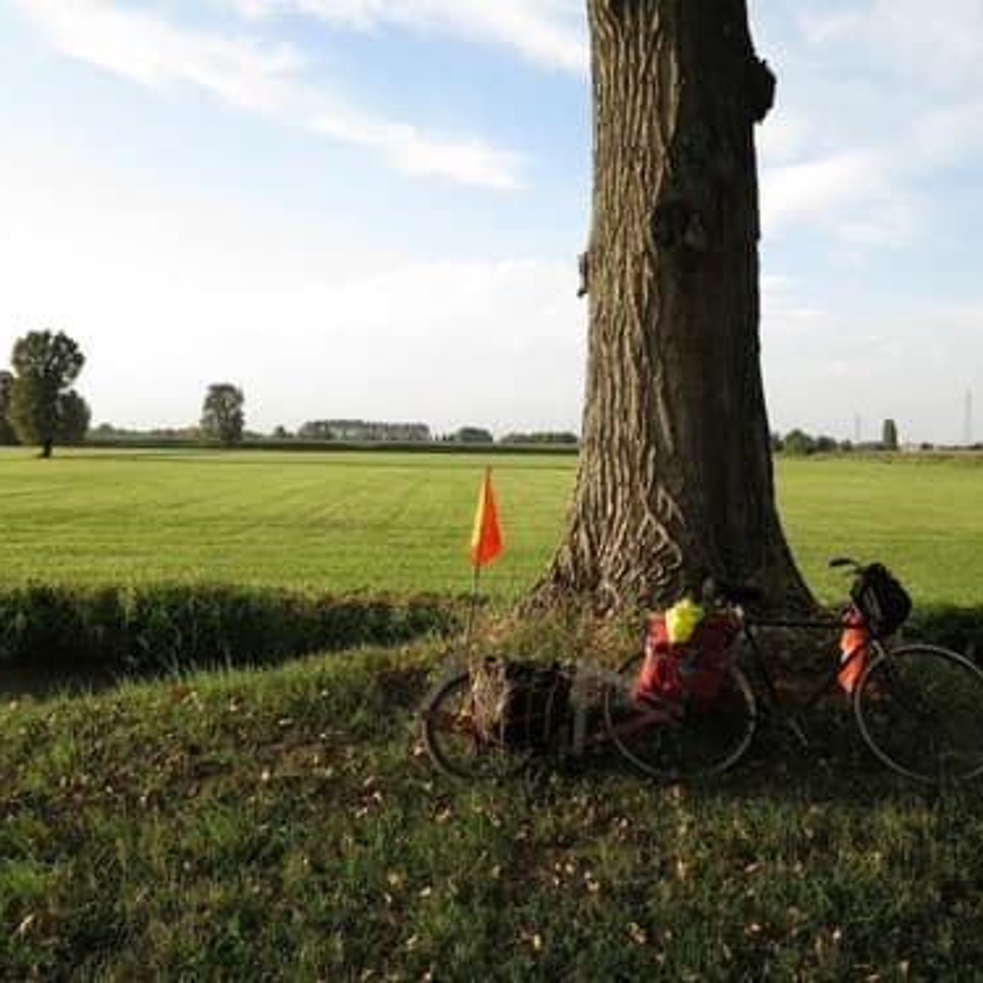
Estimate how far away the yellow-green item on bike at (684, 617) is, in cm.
552.9
